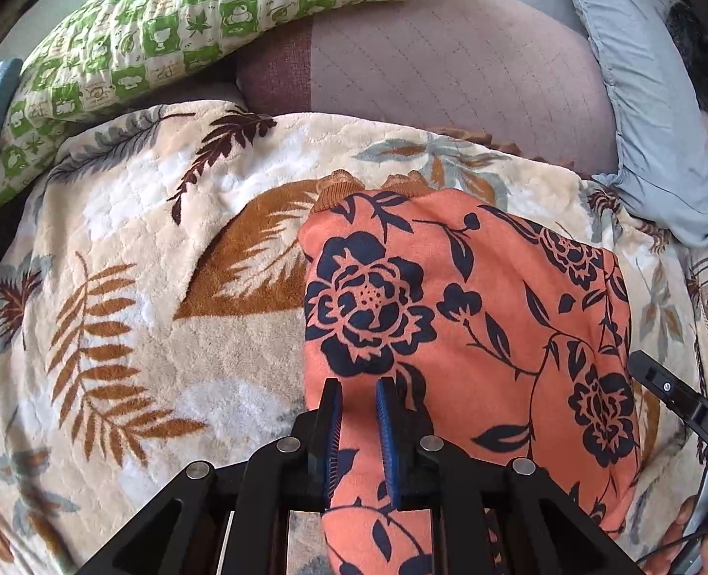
Does the cream leaf-print blanket near (134, 278) or the spot at pixel (383, 117) sit farther from the camera?
spot at pixel (383, 117)
Need depth of the orange garment near (451, 317) from the camera. Answer in inches.
4.8
Depth estimate for the spot at pixel (292, 250), please. Answer in inches.
7.2
Does the mauve quilted cushion near (451, 74) lie beyond 6 inches of the camera? (yes/no)
yes
How far away does the spot at pixel (582, 368) sit from the point where this was shot? Answer in inches.
4.9
